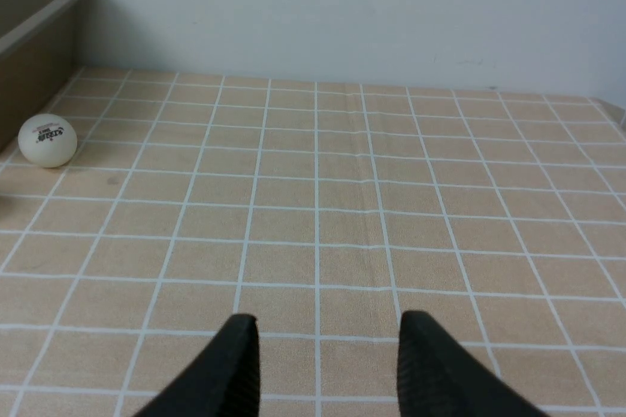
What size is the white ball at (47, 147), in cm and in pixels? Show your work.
Real size ≈ 3.9 cm
Edges: (47, 114), (47, 167)
Apparent size = 167 - 114 = 53 px
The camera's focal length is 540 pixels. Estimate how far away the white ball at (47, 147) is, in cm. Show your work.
Depth = focal length · real size / apparent size = 540 · 3.9 / 53 = 39.7 cm
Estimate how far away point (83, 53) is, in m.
0.56
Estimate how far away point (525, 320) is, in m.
0.32
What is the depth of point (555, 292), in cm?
34.3
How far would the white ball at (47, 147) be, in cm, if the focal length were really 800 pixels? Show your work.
Depth = focal length · real size / apparent size = 800 · 3.9 / 53 = 58.9 cm
